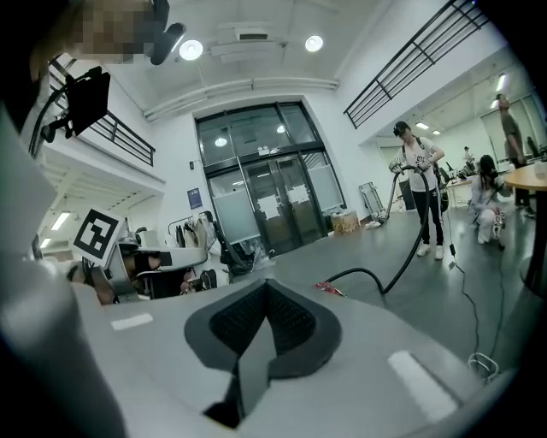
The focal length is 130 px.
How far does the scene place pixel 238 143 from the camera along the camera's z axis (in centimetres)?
326.8

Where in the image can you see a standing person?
(421, 184)

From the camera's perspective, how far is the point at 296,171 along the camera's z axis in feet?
11.13

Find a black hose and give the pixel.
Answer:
[375, 278]

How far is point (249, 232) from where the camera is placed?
312.3 cm

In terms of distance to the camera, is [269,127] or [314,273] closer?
[314,273]

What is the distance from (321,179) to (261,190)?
1.77 m

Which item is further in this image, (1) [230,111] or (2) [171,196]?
(1) [230,111]

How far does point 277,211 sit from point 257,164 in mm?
1327

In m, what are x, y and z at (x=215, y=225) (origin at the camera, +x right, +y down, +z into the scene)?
(-1.152, 0.228, 2.524)

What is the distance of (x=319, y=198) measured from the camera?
11.437 feet

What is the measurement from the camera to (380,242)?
1.85 metres

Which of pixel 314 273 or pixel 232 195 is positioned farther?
pixel 232 195

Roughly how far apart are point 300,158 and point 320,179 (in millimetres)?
831

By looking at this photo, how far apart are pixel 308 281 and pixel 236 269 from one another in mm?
1579

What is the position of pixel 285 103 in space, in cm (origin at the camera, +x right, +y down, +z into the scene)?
(44.1, -375.8, 356.4)

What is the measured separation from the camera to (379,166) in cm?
361.1

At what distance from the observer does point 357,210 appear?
10.913ft

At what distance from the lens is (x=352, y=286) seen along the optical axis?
1167mm
